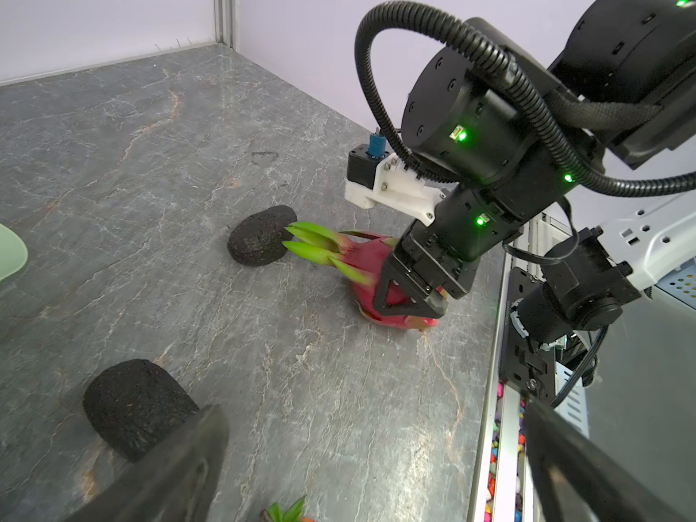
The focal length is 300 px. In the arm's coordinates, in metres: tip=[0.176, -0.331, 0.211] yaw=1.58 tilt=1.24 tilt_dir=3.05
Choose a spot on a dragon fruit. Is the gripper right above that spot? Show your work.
Dragon fruit: pixel (371, 276)
Going straight down, the gripper lands at: (298, 496)
Offset right in the picture ≈ 0.042 m
Offset up in the picture ≈ 0.160 m
Picture right, in the arm's axes = (cos(yaw), sin(yaw)) = (cos(1.58), sin(1.58)) = (-0.009, 1.000)
Picture up, in the arm's axes = (-sin(yaw), cos(yaw)) = (-1.000, -0.009)
Move = offset right · picture right + offset up · picture up = 0.042 · (-0.009, 1.000) + 0.160 · (-1.000, -0.009) = (-0.160, 0.041) m
Goal = tip + move = (0.176, -0.331) + (-0.160, 0.041) = (0.016, -0.290) m
Length of the move = √((-0.160)² + 0.041²) = 0.165 m
Lined up (within 0.02 m)? 0.165 ≥ 0.02, so no
